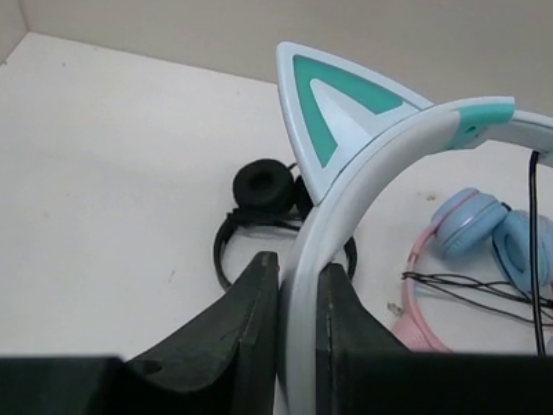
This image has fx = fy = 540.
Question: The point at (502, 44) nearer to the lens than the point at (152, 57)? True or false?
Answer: True.

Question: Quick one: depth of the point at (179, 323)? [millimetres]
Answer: 534 mm.

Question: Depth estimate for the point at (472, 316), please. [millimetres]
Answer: 562 mm.

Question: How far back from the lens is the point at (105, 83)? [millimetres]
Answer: 723 mm.

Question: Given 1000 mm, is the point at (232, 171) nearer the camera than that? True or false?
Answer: True.

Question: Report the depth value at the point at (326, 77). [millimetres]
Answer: 165 mm.

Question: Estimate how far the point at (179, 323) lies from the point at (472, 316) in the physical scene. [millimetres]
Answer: 303 mm.

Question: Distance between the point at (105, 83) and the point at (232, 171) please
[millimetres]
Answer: 218 mm.

